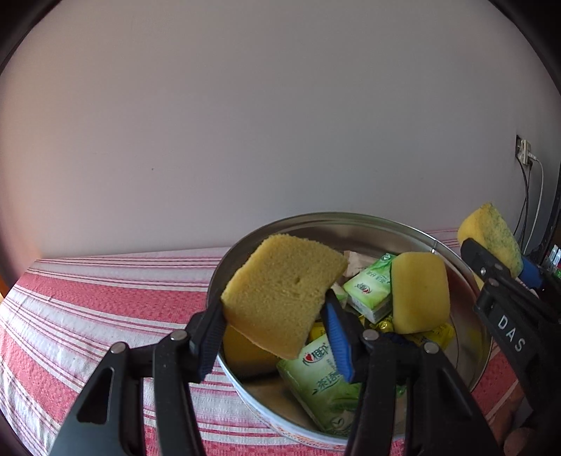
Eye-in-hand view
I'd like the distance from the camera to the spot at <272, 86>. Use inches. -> 9.1 inches
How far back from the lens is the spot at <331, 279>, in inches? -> 4.3 inches
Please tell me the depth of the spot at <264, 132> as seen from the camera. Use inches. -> 10.4 inches
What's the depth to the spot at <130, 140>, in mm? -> 242 millimetres
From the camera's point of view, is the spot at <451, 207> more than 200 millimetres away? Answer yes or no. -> yes
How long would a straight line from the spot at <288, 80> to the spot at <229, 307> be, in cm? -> 27.7 centimetres
